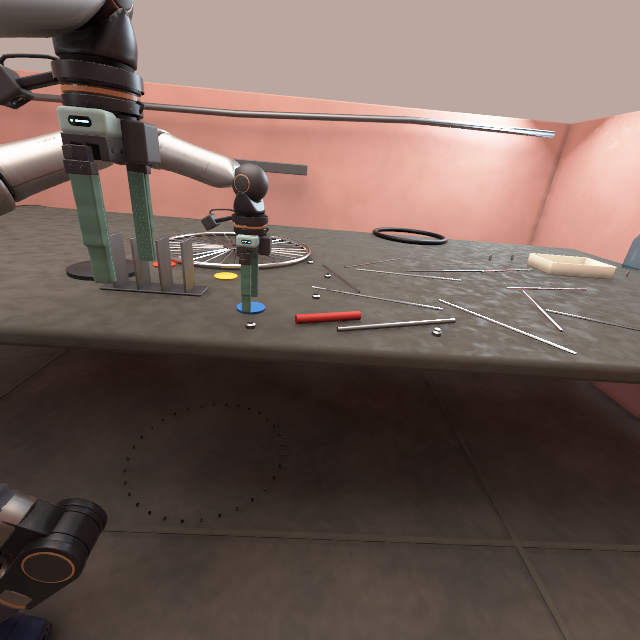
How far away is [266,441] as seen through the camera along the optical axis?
1461 mm

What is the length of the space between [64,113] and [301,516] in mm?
1227

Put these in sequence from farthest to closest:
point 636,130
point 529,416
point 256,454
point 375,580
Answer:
point 636,130 → point 529,416 → point 256,454 → point 375,580

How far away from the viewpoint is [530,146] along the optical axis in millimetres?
2505

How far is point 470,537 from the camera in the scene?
113.7 centimetres

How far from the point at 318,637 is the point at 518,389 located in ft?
5.541

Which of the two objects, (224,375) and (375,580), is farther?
(224,375)

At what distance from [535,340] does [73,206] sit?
125.29 inches

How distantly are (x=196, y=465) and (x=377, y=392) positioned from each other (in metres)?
0.979

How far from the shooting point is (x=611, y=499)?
132.7cm

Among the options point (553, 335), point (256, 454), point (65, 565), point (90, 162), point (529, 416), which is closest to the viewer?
point (90, 162)

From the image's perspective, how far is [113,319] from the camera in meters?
0.722

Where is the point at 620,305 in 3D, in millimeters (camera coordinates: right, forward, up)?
(993, 1116, 48)

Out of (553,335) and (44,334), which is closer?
(44,334)

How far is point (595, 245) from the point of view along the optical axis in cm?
216.6

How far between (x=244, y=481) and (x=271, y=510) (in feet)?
0.528

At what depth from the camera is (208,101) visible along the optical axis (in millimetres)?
2363

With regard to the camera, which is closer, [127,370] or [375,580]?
[375,580]

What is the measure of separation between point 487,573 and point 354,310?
0.921 meters

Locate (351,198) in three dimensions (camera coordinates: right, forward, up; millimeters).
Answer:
(246, 2635, 948)

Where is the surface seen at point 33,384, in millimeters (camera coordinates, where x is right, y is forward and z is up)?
(-1430, 1685, -322)

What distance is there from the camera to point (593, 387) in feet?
6.860

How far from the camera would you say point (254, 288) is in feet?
2.474
